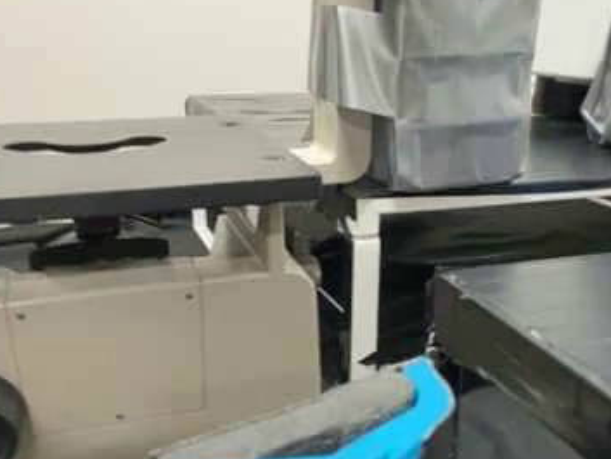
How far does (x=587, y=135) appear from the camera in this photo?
58.0cm

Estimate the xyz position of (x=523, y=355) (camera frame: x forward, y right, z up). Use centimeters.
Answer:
(23.9, 7.0, -4.1)

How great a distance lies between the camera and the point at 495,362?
25.7 centimetres

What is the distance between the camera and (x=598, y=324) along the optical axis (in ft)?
0.804

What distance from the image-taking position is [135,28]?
3.817 feet

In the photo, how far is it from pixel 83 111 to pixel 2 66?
0.444 feet

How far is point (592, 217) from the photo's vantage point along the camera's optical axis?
2.372ft

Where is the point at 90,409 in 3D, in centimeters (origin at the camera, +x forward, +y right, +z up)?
(37.8, -10.7, -9.0)

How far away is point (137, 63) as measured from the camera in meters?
1.176

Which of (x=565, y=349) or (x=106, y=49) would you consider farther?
(x=106, y=49)

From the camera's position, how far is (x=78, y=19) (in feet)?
3.780

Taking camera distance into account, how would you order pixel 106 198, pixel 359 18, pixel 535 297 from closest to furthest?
1. pixel 535 297
2. pixel 106 198
3. pixel 359 18

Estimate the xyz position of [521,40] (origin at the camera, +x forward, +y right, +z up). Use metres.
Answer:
(0.414, 0.117, 0.102)

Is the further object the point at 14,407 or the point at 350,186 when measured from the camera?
the point at 350,186

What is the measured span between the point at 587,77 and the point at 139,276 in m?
0.426

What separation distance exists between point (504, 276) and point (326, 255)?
0.173m

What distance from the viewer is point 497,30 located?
1.336 feet

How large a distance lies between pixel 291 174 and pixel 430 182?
0.104 metres

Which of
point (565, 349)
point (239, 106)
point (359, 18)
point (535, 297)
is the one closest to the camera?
point (565, 349)

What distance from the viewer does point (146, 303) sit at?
0.374m

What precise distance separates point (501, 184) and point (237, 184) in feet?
0.575

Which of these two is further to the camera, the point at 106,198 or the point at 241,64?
the point at 241,64

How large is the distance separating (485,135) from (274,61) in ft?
2.755
